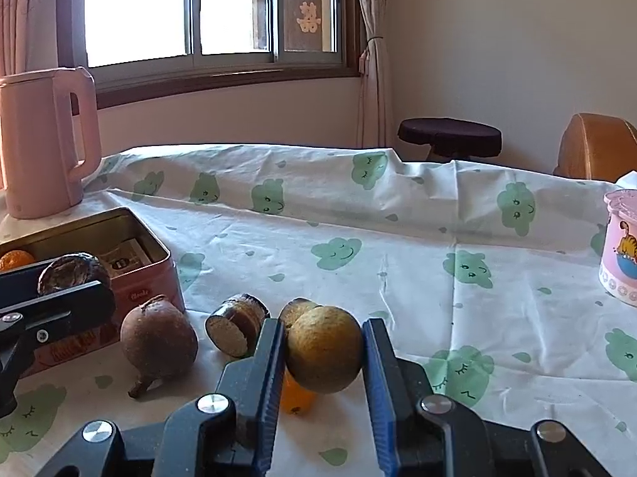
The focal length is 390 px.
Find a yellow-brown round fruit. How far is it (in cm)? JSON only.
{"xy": [323, 337], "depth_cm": 10.8}
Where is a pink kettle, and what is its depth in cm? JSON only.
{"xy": [41, 168], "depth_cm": 45.1}
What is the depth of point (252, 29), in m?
1.74
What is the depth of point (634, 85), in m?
1.57
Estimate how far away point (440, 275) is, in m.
0.32
